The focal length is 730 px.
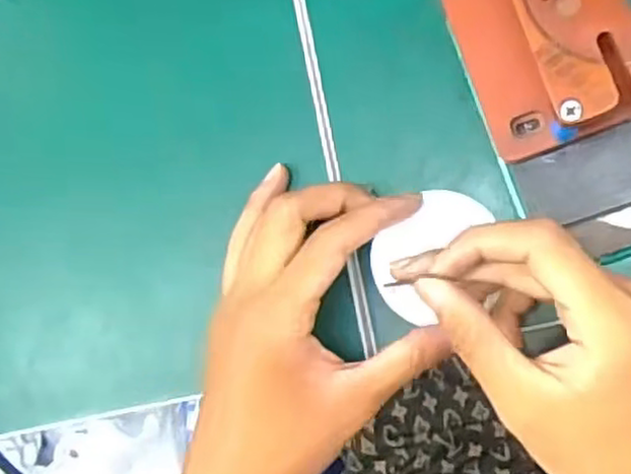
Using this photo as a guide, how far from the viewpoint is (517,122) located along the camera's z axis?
0.266 m

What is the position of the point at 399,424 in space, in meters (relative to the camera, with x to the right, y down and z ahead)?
(0.060, 0.128, 0.501)

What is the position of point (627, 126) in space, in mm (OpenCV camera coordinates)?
(117, -41, 256)

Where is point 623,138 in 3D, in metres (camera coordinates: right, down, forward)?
(0.115, -0.037, 0.257)

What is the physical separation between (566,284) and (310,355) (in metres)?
0.109

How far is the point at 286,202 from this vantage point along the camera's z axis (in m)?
0.316

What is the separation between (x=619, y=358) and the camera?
244 mm

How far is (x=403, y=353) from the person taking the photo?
311mm

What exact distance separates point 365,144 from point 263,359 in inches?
4.78

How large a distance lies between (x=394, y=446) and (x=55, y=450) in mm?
476

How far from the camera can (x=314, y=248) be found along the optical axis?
0.301 metres

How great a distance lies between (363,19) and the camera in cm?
37.1

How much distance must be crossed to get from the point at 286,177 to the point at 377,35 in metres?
0.089

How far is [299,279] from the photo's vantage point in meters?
0.297

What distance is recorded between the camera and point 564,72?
227 mm

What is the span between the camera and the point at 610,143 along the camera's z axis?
258 millimetres
